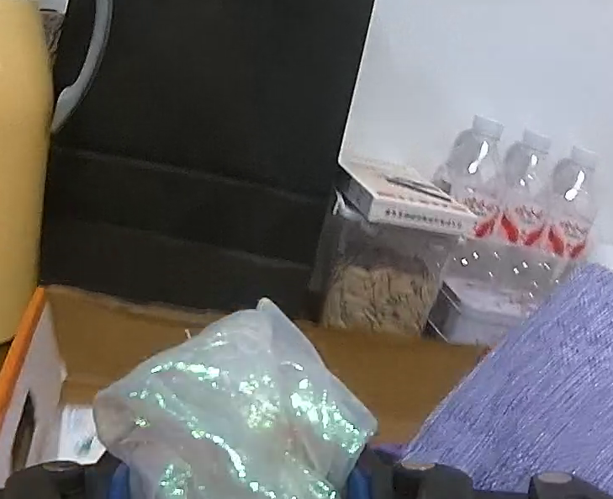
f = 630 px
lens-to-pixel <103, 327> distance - 382 millimetres
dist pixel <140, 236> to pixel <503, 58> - 410 millimetres
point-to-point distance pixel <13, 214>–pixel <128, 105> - 148 millimetres
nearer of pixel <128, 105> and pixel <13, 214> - pixel <13, 214>
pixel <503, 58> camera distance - 620 millimetres
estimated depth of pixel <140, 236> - 523 millimetres
